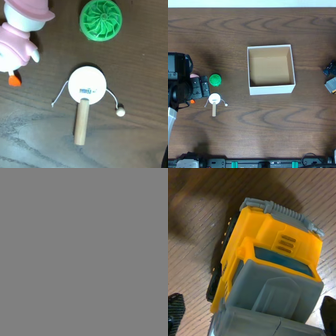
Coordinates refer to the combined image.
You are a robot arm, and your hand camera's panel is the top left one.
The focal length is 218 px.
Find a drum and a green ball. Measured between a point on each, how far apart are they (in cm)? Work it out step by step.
Drum: at (84, 94), depth ≈ 28.1 cm
Green ball: at (100, 19), depth ≈ 25.6 cm
Difference across the image ≈ 9.1 cm
Depth difference = 28.1 − 25.6 = 2.5 cm
Distance = √(difference across the image² + depth difference²) = √(9.1² + 2.5²) = 9.4 cm
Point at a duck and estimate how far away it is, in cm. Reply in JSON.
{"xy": [13, 45], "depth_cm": 24.4}
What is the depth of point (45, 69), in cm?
29.1
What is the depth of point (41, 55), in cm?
28.9
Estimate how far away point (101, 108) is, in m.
0.296
